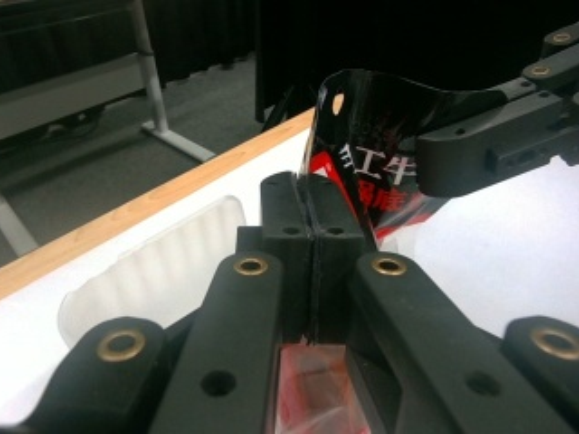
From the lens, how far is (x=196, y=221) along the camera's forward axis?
0.767 feet

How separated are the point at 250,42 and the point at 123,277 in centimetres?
266.1

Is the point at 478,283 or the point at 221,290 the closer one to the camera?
the point at 221,290

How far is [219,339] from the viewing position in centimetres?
5.8

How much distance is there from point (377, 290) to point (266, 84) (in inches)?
57.97

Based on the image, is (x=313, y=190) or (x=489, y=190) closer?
(x=313, y=190)

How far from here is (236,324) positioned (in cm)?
6.1

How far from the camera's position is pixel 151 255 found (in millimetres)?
218

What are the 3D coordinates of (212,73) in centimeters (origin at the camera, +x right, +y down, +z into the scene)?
(-50.1, -93.3, 252.0)

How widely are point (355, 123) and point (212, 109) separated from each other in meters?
2.085

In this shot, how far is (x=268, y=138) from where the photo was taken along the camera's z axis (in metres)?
0.533

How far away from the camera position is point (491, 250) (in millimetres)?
349

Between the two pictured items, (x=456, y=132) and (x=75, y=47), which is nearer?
(x=456, y=132)

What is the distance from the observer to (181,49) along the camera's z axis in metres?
2.246

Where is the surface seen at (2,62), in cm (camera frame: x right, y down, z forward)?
(-117.2, -63.3, 153.4)

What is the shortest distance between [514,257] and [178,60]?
2308 mm

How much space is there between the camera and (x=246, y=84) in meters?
2.376
